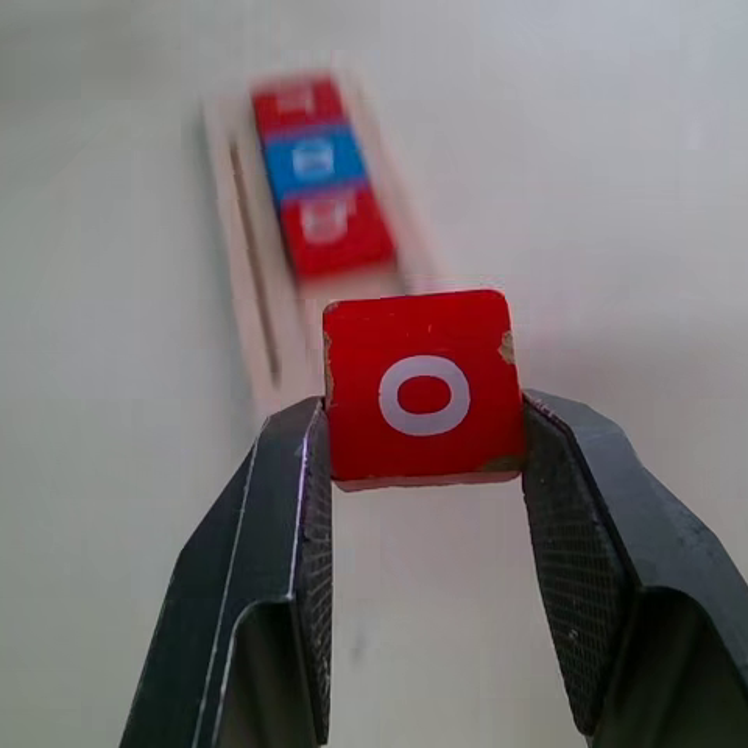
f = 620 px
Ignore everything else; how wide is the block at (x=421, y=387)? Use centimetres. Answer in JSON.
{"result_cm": 3.0}
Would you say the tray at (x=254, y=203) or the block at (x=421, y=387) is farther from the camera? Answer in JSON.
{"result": "tray"}
